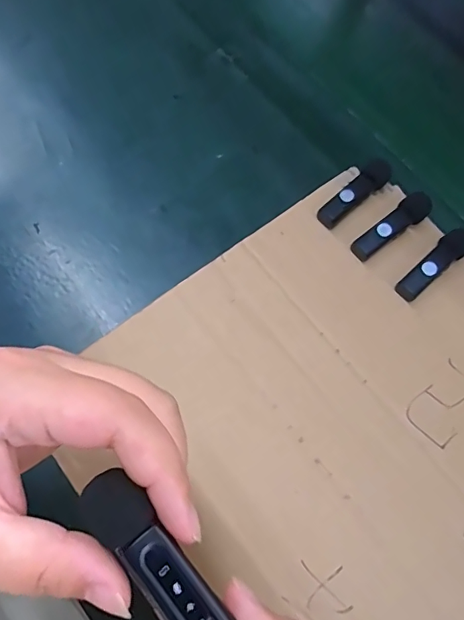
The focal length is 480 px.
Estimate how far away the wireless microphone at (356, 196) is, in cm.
34.5
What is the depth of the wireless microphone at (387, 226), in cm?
33.7
